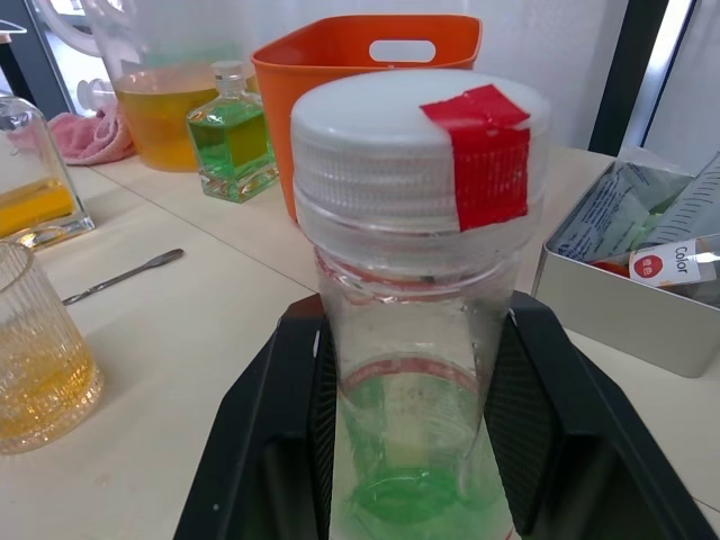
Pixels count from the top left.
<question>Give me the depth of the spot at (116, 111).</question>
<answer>55 cm</answer>
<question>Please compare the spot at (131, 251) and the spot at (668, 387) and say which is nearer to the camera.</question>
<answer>the spot at (668, 387)</answer>
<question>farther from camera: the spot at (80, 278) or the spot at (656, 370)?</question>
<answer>the spot at (80, 278)</answer>
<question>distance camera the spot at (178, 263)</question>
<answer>38 cm</answer>
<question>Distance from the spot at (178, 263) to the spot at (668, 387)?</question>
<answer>37 cm</answer>
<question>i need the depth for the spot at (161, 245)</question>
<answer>40 cm</answer>
